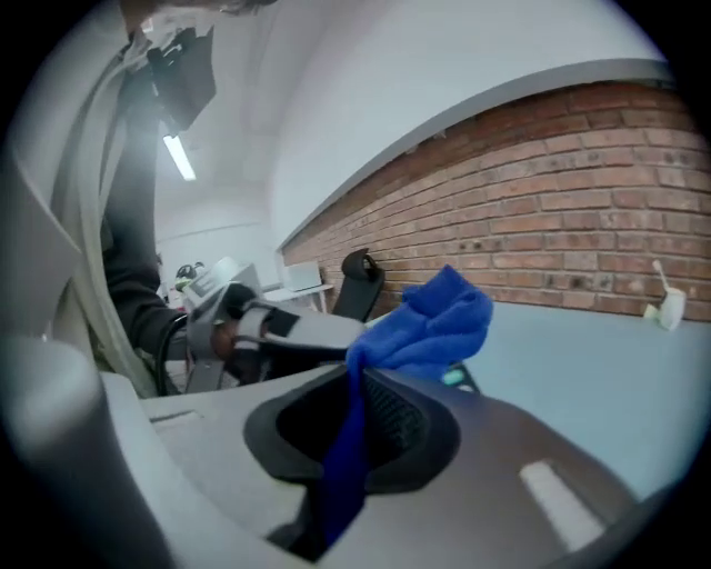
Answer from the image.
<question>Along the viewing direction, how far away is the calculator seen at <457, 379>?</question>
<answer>The camera is separated from the calculator seen at <457, 379> by 10.2 inches.</answer>
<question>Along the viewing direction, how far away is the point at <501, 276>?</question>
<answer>The camera is separated from the point at <501, 276> by 19.1 inches.</answer>
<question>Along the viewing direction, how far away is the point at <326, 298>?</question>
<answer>The camera is separated from the point at <326, 298> by 66.6 inches.</answer>
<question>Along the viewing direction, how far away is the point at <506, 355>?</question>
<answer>The camera is separated from the point at <506, 355> by 10.6 inches.</answer>
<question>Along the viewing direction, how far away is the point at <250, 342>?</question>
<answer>The camera is separated from the point at <250, 342> by 4.4 inches.</answer>
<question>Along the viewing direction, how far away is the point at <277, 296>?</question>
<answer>The camera is separated from the point at <277, 296> by 60.3 inches.</answer>
